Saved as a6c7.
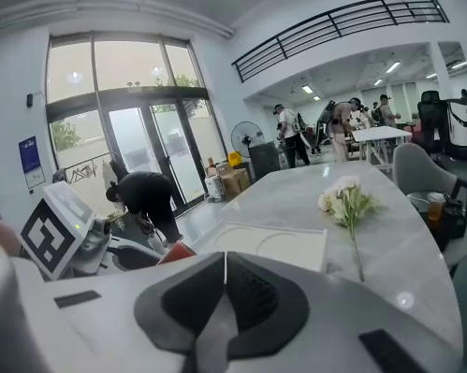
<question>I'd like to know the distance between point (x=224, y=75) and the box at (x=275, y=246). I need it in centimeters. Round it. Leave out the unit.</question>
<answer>462</answer>
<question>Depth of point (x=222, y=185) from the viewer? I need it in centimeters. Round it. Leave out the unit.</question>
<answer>286</answer>
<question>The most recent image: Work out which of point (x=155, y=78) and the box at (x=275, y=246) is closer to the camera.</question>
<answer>box at (x=275, y=246)</answer>
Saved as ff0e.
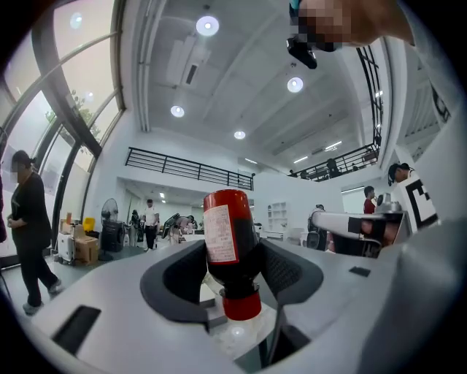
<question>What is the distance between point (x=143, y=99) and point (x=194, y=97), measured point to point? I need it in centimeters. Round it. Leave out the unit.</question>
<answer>212</answer>
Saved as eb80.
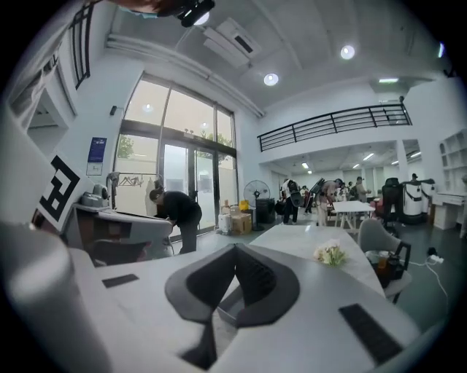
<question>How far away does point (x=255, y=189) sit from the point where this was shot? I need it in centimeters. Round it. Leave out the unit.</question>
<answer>328</answer>
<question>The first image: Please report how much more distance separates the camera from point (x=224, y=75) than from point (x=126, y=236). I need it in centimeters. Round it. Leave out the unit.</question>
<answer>182</answer>
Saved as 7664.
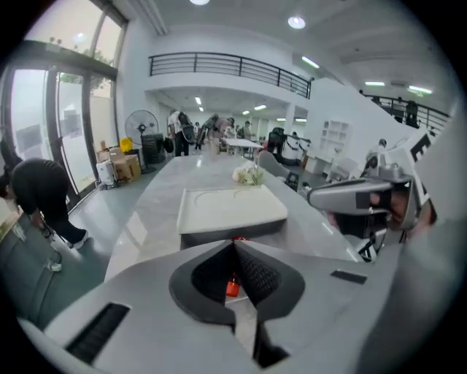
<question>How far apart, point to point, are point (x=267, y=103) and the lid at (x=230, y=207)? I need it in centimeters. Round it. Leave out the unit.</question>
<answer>564</answer>
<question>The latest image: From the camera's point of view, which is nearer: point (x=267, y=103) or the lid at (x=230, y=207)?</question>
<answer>lid at (x=230, y=207)</answer>
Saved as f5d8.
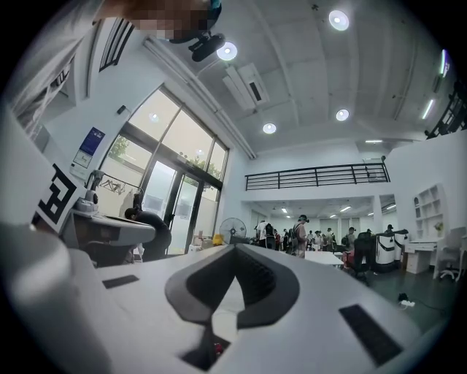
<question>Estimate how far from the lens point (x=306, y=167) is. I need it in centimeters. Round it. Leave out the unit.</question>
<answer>407</answer>
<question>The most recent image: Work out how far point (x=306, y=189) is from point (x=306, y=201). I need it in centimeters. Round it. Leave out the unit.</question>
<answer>55</answer>
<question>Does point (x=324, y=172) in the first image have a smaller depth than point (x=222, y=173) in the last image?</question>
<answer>Yes</answer>
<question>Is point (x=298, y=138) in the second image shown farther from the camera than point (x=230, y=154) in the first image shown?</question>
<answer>Yes</answer>
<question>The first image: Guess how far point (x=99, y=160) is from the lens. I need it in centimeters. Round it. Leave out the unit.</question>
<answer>164</answer>
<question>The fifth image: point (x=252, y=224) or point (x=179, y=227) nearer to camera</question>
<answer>point (x=179, y=227)</answer>
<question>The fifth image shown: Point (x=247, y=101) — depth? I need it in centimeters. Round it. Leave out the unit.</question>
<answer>328</answer>
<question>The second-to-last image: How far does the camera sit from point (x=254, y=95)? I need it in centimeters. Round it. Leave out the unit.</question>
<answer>335</answer>
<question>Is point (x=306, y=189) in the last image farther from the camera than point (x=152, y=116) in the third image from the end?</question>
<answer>Yes</answer>
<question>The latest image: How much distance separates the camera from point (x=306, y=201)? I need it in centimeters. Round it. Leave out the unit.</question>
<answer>389</answer>
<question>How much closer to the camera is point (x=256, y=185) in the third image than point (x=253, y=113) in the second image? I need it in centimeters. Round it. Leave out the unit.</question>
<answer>160</answer>
